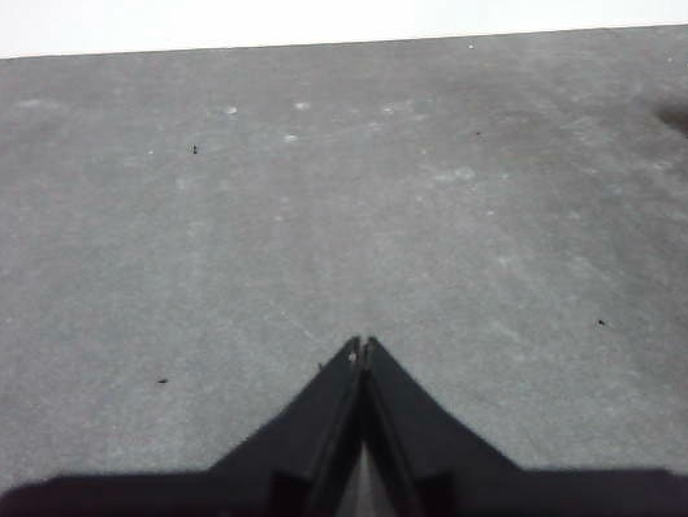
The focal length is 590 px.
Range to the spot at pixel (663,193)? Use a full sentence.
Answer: The scene depth at the spot at pixel (663,193) is 40.6 cm.
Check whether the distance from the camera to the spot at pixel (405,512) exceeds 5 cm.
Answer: Yes.
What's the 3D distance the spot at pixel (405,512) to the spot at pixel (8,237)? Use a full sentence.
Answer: The actual distance between the spot at pixel (405,512) and the spot at pixel (8,237) is close to 36.5 cm.
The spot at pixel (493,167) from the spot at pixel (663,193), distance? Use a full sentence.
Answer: Measured point to point, the spot at pixel (493,167) and the spot at pixel (663,193) are 11.8 cm apart.
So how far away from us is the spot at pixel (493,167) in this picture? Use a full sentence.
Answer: From the viewpoint of this photo, the spot at pixel (493,167) is 44.0 cm away.
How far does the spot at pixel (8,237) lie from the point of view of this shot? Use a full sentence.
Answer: The camera is separated from the spot at pixel (8,237) by 37.3 cm.
